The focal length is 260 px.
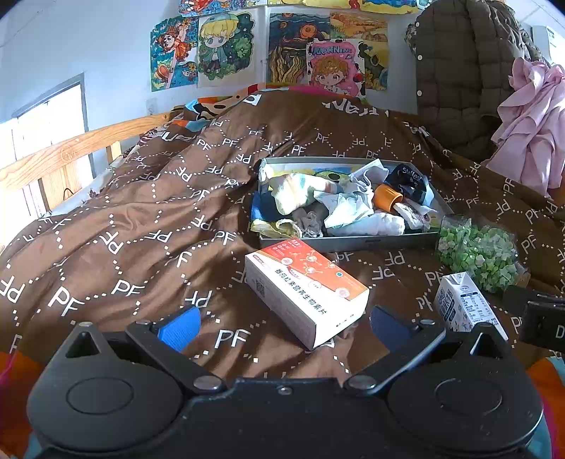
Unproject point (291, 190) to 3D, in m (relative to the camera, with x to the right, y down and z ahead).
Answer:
(0.009, -0.082, 0.410)

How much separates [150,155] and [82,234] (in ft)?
1.345

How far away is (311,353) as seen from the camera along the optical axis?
244 mm

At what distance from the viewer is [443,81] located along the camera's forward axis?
639 mm

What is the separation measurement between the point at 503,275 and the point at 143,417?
15.83 inches

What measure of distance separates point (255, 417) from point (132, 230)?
1.105 ft

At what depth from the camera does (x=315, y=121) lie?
0.643 metres

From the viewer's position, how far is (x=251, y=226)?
39.5 centimetres

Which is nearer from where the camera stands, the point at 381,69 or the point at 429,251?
the point at 429,251

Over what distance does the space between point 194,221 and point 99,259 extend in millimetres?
175

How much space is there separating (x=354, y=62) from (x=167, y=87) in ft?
2.855

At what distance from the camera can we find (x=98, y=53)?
2.865ft

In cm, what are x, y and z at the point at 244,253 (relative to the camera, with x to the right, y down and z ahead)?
(-5.8, 1.5, 37.1)

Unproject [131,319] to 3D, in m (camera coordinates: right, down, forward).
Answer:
(-0.163, 0.081, 0.237)

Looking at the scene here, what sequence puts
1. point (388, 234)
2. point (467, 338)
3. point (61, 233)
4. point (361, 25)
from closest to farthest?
point (467, 338) → point (61, 233) → point (388, 234) → point (361, 25)

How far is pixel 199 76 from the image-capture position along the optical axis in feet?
3.233

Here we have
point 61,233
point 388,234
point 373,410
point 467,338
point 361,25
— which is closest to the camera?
point 373,410

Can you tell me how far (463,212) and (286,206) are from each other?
0.377 metres

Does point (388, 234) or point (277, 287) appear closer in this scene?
point (277, 287)

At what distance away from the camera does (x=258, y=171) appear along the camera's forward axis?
540 mm

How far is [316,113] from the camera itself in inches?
25.71

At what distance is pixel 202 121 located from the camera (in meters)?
0.831

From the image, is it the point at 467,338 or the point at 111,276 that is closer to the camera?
the point at 467,338
